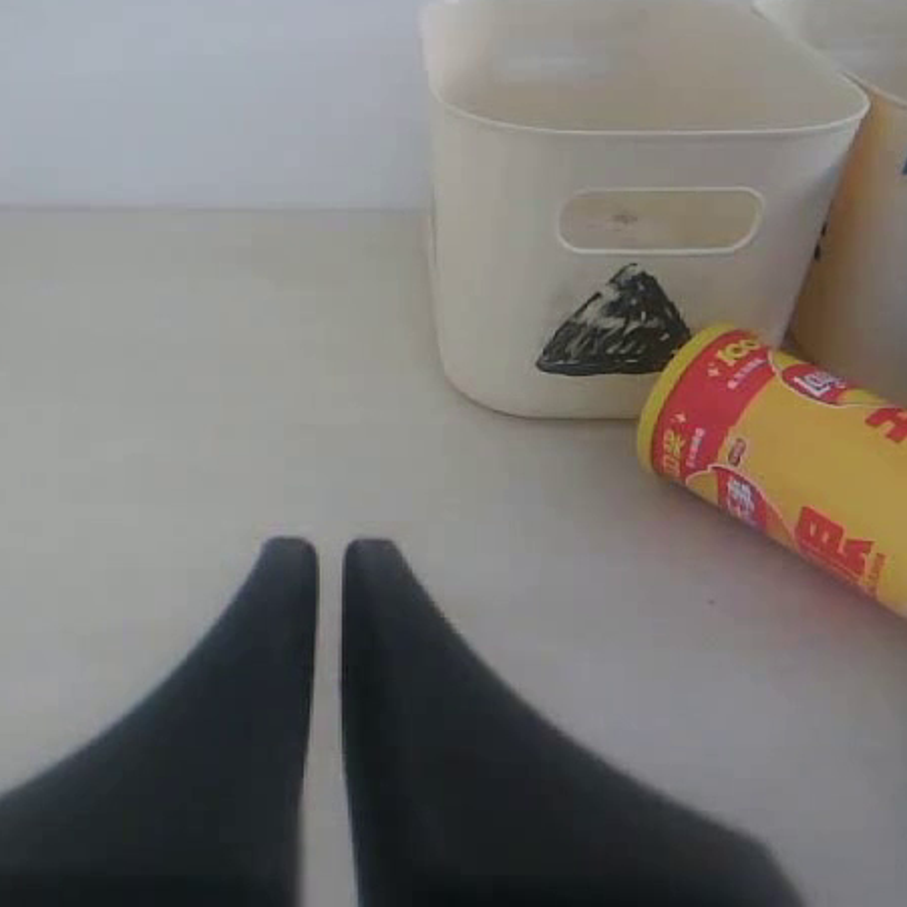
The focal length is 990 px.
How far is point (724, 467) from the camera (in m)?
0.38
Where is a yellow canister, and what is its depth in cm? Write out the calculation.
Position in the image: (831, 487)
Edge pixels: (803, 558), (892, 407)
Span in the image = √((892 − 803)² + (558 − 407)²) = 175 px
Actual span ≈ 6.2 cm
Distance = focal length × actual span ÷ span in the image = 990 × 6.2 ÷ 175 = 35.1 cm
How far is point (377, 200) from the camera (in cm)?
68.2
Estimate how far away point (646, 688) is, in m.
0.34
